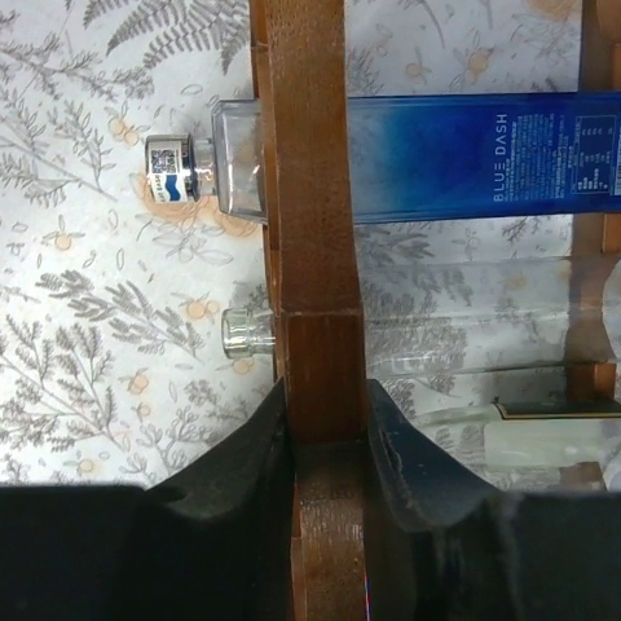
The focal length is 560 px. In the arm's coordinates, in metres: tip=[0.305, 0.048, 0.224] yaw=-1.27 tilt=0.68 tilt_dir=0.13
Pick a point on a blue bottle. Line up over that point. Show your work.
Blue bottle: pixel (456, 155)
Where the gripper would land: (330, 385)
Offset right in the picture: about 0.062 m
Offset up in the picture: about 0.066 m
Picture right, in the arm's axes = (cos(yaw), sin(yaw)) = (cos(-1.27), sin(-1.27)) = (0.296, -0.955)
Picture up, in the arm's axes = (-sin(yaw), cos(yaw)) = (0.955, 0.296)
Move = offset right * picture right + offset up * picture up = 0.062 * (0.296, -0.955) + 0.066 * (0.955, 0.296) = (0.081, -0.040) m
New position = tip + move = (0.305, 0.048) + (0.081, -0.040) = (0.386, 0.008) m
Distance to move = sqrt(0.081^2 + (-0.040)^2) = 0.090 m
Lined up before moving (within 0.02 m)? 0.090 >= 0.02, so no
